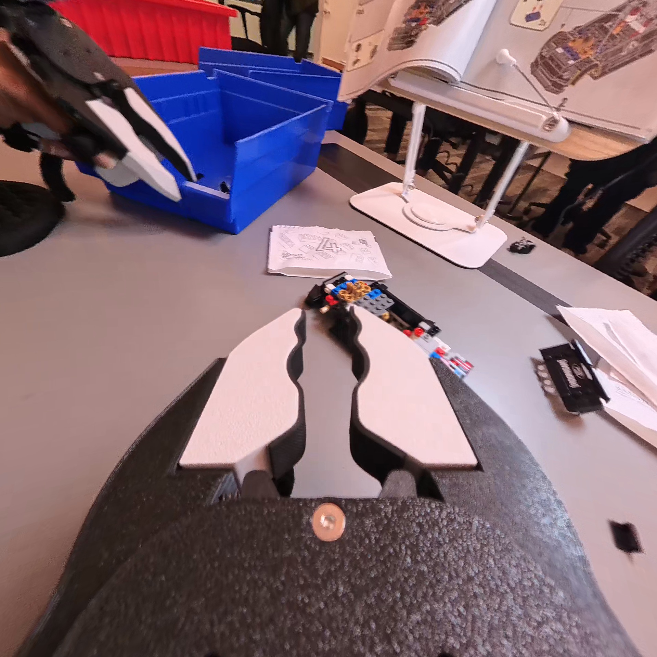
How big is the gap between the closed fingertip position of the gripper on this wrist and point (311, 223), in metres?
0.28

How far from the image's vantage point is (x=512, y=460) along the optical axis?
0.06 metres

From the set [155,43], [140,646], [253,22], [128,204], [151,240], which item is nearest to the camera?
[140,646]

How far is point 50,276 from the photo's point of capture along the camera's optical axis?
24.9 centimetres

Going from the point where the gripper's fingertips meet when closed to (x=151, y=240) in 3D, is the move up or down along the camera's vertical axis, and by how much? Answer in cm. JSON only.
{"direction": "up", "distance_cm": 8.9}

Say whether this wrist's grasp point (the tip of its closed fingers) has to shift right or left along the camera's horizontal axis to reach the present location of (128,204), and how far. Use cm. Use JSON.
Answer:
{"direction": "left", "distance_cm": 24.8}

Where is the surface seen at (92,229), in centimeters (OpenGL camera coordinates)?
(-25.7, 10.8, -30.1)

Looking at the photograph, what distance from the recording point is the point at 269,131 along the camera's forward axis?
0.29m

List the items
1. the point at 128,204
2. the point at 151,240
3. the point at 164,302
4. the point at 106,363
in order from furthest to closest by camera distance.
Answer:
the point at 128,204
the point at 151,240
the point at 164,302
the point at 106,363

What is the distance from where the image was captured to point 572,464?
0.683 feet

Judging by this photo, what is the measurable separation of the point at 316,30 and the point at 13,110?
6.35 m

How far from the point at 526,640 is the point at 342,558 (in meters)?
0.03

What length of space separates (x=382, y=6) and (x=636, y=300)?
0.50 m

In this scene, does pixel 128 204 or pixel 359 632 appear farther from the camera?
pixel 128 204

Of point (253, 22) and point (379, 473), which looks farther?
point (253, 22)

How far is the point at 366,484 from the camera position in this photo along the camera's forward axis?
0.582 ft

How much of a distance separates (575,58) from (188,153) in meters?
0.49

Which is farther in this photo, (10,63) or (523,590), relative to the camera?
(10,63)

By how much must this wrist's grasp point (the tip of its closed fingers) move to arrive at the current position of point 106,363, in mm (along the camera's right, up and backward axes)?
(-163, -34, -59)

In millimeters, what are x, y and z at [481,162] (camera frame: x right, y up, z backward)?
(1848, 2000, -3326)

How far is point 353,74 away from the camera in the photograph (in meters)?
0.33

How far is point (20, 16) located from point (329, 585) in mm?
379

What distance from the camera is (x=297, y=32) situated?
2924 millimetres

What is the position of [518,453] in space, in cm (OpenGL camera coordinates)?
(4.5, -2.9, -6.5)

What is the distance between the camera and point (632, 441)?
0.754 ft

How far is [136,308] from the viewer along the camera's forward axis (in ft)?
0.79

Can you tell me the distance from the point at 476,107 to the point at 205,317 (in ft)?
1.15
